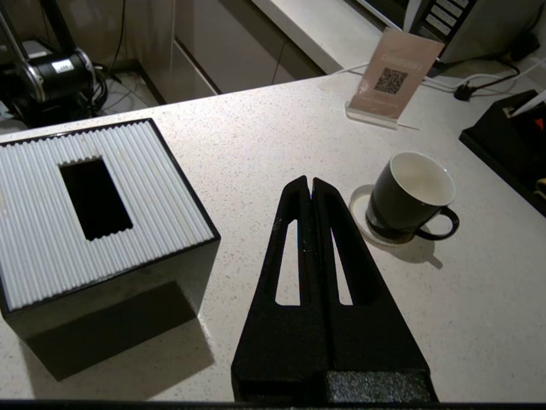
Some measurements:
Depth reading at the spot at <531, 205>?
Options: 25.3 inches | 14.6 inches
25.3 inches
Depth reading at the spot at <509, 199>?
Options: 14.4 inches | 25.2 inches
25.2 inches
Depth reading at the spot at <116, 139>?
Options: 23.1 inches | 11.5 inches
11.5 inches
